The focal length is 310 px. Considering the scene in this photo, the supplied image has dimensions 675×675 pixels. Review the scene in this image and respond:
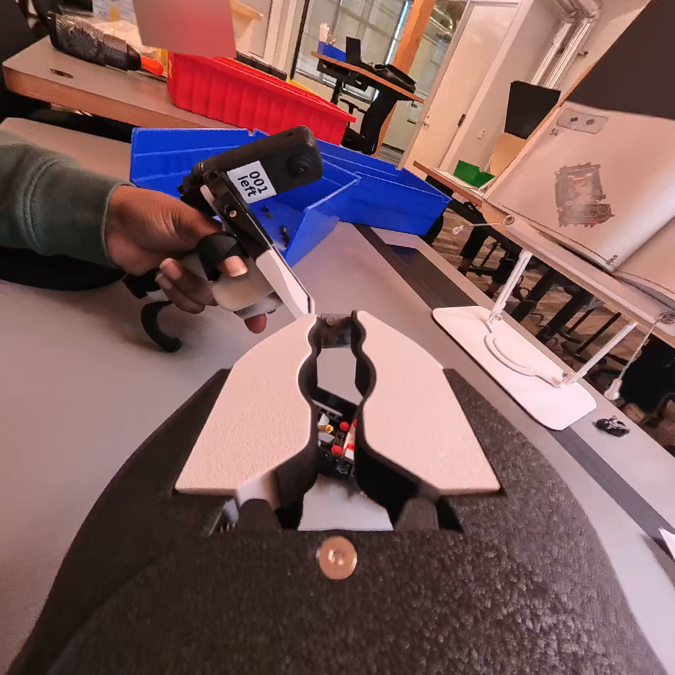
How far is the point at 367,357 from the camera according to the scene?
100 mm

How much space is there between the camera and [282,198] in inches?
23.64

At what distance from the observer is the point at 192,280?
0.805 feet

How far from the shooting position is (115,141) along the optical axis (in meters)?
0.570

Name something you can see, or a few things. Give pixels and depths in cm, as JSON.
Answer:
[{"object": "white stand", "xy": [522, 364], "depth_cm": 44.5}, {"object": "instruction booklet", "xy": [611, 189], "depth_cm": 31.7}]

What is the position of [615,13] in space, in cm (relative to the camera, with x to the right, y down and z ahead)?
(319.3, -372.3, 359.4)

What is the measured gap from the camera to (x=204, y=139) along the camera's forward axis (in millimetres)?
448

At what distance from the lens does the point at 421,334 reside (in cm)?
42.9

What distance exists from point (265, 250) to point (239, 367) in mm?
140

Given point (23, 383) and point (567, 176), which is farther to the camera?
point (567, 176)

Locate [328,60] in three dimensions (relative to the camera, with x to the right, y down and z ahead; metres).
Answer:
(-0.075, -2.640, 2.981)

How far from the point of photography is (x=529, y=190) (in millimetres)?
386

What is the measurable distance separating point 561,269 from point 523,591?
0.418 metres

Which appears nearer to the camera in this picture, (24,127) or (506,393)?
(506,393)

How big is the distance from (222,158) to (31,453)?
0.809 feet

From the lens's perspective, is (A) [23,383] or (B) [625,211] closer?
(A) [23,383]

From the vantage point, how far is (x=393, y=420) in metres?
0.078

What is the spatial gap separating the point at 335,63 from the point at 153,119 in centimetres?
334.5
